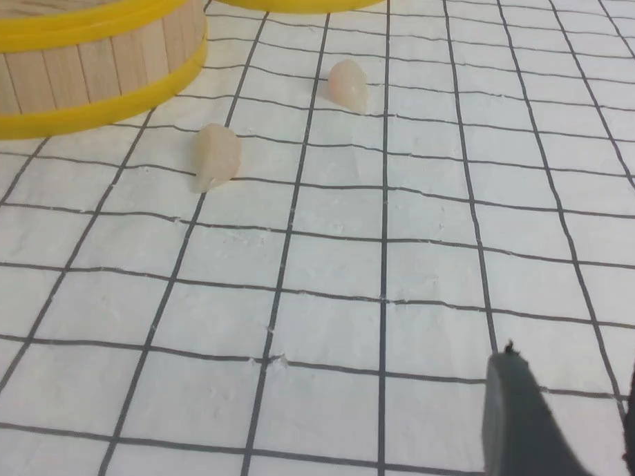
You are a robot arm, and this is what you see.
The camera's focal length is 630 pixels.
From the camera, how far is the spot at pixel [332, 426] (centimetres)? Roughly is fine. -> The depth of the spot at pixel [332, 426] is 24 centimetres.
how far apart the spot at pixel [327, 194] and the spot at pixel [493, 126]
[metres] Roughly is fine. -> In the real scene, the spot at pixel [327, 194] and the spot at pixel [493, 126] are separated by 0.14 metres, point to point.
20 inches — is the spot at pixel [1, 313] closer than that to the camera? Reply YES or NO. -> YES
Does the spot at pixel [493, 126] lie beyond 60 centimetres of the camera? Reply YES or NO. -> NO
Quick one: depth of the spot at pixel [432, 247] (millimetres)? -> The spot at pixel [432, 247] has a depth from the camera of 319 millimetres.
